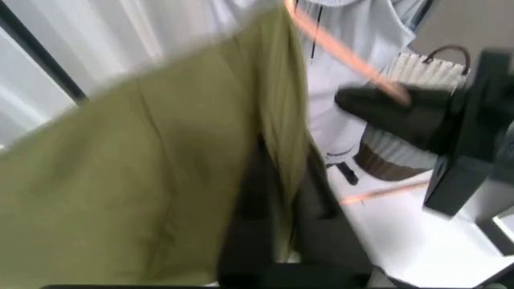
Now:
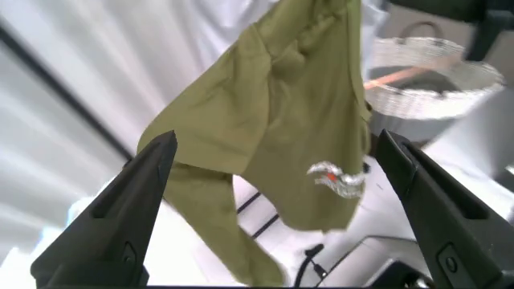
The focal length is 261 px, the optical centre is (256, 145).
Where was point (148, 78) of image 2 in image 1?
[154, 34]
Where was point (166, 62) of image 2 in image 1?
[176, 21]
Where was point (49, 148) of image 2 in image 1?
[36, 84]
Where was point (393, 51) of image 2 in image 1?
[415, 68]
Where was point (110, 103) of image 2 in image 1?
[108, 52]
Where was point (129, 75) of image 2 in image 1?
[134, 26]
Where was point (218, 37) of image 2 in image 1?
[227, 13]
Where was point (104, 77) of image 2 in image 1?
[106, 22]
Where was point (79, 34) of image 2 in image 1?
out of view
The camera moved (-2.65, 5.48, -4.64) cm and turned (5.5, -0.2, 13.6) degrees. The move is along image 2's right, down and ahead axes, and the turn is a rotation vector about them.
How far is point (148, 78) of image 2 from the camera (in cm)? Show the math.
In image 1: (154, 34)
Lens distortion: small
With the camera's turn undone = (154, 34) rotated by (-5.5, 0.2, -13.6) degrees = (139, 88)
Disparity in y = 88 - 78 = 10 px
Pixels from centre = 88 - 145 = -57 px
Depth = (focal length * move down - pixels from centre * move ahead) / disparity = (261 * 5.48 - (-57) * (-4.64)) / 10 = (1430.28 - 264.48) / 10 = 1165.8 / 10 = 116.6 cm
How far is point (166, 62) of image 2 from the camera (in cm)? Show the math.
In image 1: (176, 21)
Lens distortion: small
With the camera's turn undone = (176, 21) rotated by (-5.5, 0.2, -13.6) degrees = (157, 71)
Disparity in x = 157 - 166 = -9 px, too small to triangulate
Depth by eye ~ 118.8 cm
